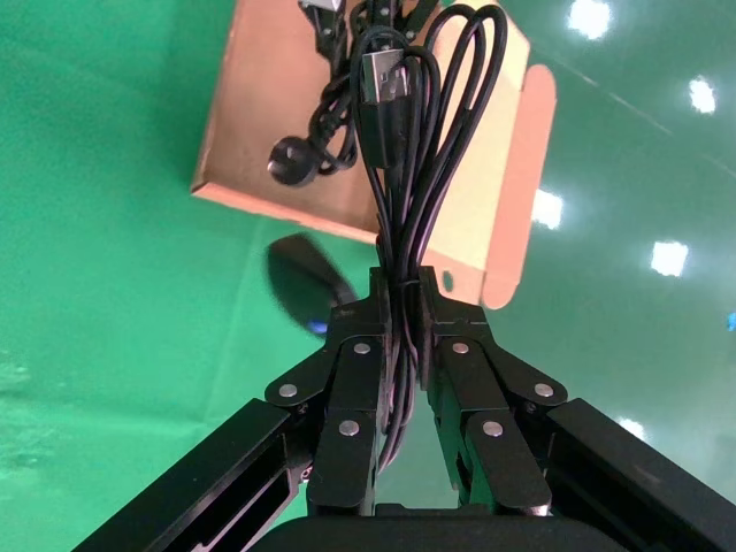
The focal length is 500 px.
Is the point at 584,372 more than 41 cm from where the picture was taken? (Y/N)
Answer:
Y
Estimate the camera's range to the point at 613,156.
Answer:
70 cm
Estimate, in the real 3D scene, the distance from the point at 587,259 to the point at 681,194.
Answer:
24 cm
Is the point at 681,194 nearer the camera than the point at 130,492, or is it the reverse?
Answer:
the point at 130,492
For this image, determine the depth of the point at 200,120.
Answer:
43 cm
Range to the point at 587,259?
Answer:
68 cm
